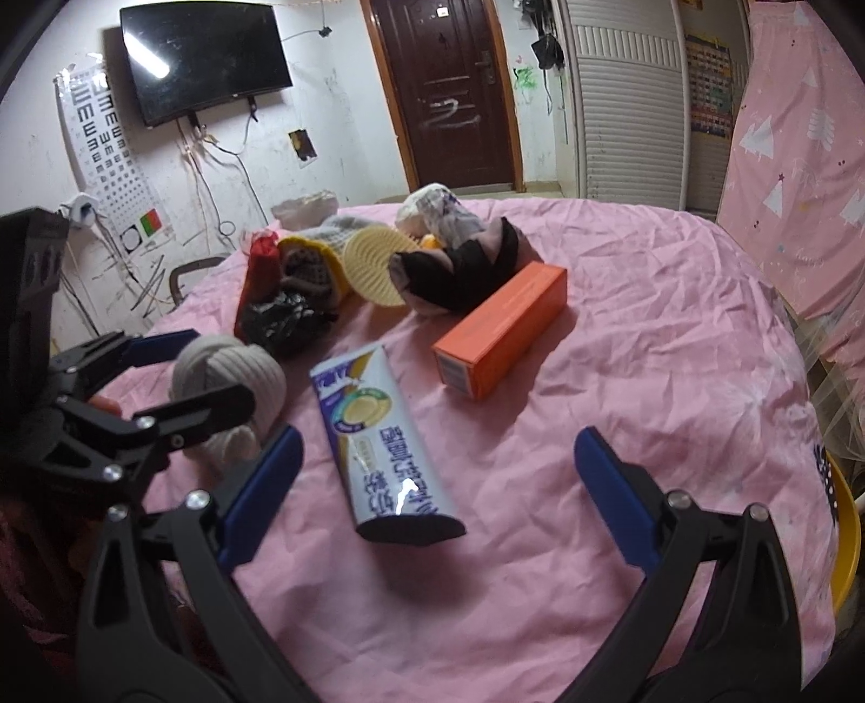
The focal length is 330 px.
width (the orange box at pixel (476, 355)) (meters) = 0.031
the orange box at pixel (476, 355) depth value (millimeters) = 134
